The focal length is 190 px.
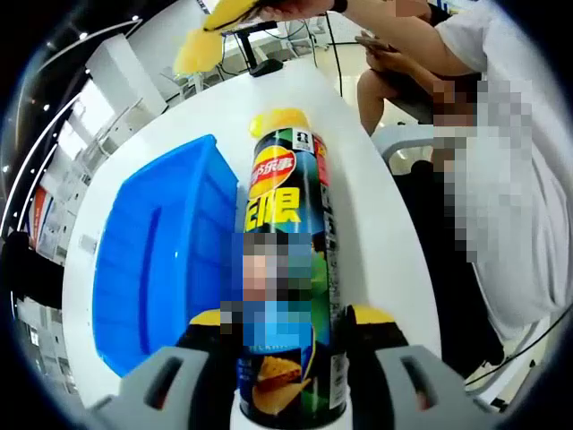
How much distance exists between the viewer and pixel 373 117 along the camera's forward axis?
850 mm

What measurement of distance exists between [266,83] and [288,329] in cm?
46.7

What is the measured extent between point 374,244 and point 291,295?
99 millimetres

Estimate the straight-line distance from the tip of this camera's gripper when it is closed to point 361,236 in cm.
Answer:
7.8

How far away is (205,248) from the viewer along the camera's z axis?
124 millimetres

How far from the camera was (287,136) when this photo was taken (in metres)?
0.133

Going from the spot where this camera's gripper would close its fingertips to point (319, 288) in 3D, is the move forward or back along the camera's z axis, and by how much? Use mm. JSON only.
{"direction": "back", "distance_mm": 36}

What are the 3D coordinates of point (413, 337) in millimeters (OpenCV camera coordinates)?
(97, 96, 106)

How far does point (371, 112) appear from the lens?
2.708 ft

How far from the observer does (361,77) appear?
71.9cm

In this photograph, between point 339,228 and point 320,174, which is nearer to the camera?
point 320,174

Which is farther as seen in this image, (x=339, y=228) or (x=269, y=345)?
(x=339, y=228)

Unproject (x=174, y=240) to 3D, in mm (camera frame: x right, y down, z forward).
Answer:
(-143, 27, 195)

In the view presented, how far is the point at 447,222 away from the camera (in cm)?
19.5

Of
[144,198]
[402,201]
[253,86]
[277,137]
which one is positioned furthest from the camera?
[253,86]

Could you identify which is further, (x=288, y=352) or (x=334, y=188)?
(x=334, y=188)

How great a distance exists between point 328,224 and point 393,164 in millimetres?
1182

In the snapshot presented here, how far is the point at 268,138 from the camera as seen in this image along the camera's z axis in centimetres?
14.1

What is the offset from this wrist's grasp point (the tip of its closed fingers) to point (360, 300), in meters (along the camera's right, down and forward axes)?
(0.056, 0.015, 0.008)

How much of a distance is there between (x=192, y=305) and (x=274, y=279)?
2.21 inches

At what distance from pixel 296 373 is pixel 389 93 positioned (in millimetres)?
1021

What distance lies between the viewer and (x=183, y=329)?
77 mm

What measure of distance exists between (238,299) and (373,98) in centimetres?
101.9

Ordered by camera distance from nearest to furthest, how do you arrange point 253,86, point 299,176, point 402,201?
point 299,176 → point 402,201 → point 253,86

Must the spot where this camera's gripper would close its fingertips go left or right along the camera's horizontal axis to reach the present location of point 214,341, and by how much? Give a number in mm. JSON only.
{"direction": "left", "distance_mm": 32}

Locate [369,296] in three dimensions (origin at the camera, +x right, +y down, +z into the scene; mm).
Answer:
(61, 63, 132)

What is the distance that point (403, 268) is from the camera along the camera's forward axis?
0.135 metres
